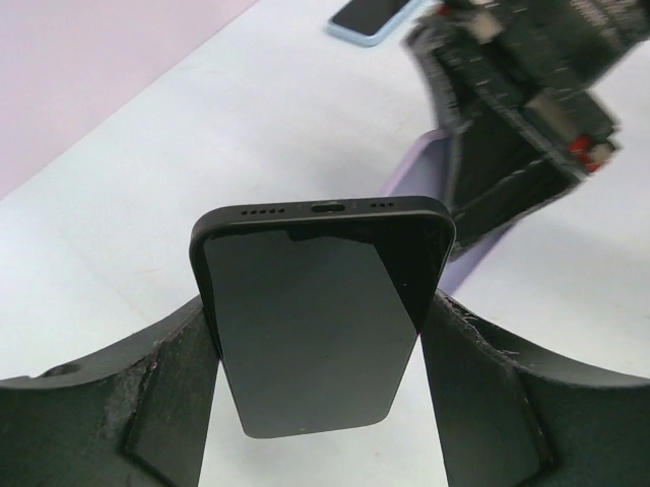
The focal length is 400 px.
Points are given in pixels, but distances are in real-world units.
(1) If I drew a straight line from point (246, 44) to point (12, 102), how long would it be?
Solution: Somewhere around 26.8cm.
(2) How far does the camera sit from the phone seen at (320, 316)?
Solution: 12.6cm, roughly.
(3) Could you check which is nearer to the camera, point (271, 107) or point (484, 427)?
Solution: Point (484, 427), I think.
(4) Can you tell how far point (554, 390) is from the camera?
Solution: Estimated at 6.2cm.
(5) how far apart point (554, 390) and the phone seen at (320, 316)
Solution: I get 7.5cm.
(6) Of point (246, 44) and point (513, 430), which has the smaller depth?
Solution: Point (513, 430) is closer to the camera.
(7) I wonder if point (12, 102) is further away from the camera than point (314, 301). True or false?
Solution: true
